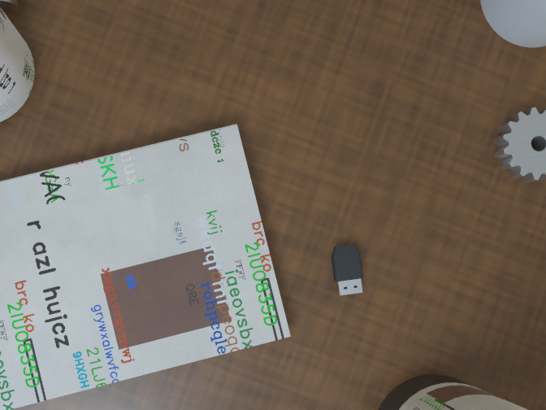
### 29 centimeters: is the gear @ (543, 140) farther than that from the camera?
[A] Yes
[B] No
[A]

### I'm wondering how far the plug @ (347, 269) is from the gear @ (543, 140).
[A] 14.4 centimeters
[B] 7.1 centimeters
[C] 29.0 centimeters
[D] 58.6 centimeters
[A]

### Need depth of the plug @ (347, 269) from the camera.
[A] 165.3 centimeters
[B] 32.9 centimeters
[C] 96.5 centimeters
[D] 56.3 centimeters
[D]

### Give the depth of the spot at pixel (197, 378) relative to the camera.
[A] 583.0 centimeters
[B] 56.0 centimeters
[C] 122.3 centimeters
[D] 267.0 centimeters
[B]

### Would the book @ (105, 269) be more than 20 centimeters from the camera in this shot?
[A] No
[B] Yes
[B]

### Depth of the spot at pixel (447, 373) from the viewer?
[A] 14.8 centimeters
[B] 7.5 centimeters
[C] 29.2 centimeters
[D] 57.4 centimeters
[D]

### Depth reading at the spot at pixel (258, 141)?
[A] 37.2 centimeters
[B] 57.2 centimeters
[B]

### how far away is the spot at pixel (175, 129) from the camera in this shot
[A] 56.8 centimeters
[B] 124.7 centimeters
[C] 25.9 centimeters
[A]

